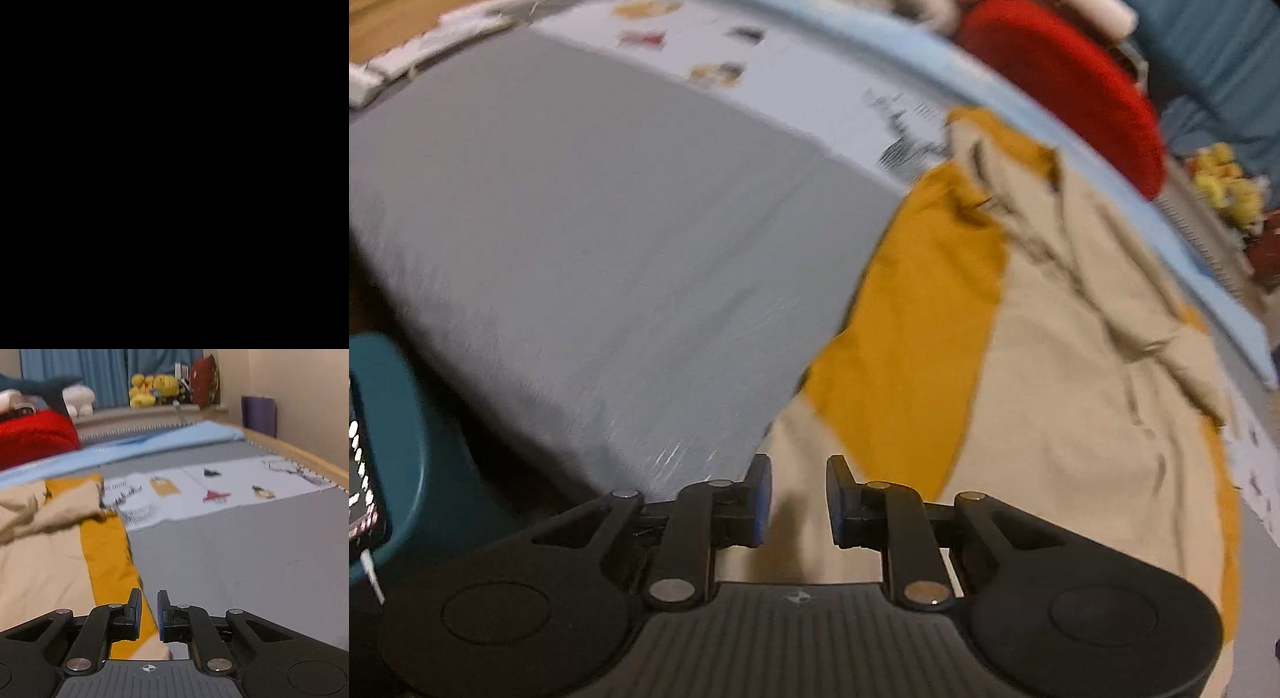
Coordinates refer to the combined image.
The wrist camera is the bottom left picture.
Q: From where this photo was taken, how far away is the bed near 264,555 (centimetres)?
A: 38 cm.
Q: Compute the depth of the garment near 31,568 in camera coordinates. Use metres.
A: 0.34 m.
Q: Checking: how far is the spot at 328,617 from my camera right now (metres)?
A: 0.26 m.
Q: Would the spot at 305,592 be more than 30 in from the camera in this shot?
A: No.
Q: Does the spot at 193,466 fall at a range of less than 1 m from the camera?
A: Yes.
